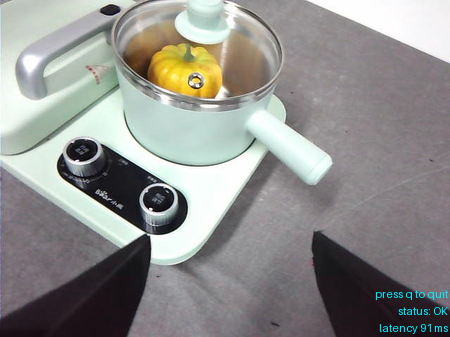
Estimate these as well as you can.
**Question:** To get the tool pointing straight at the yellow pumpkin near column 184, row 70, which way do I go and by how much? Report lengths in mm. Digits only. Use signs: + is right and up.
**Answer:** -48, 47

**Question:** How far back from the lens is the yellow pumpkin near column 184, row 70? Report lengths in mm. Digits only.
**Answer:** 328

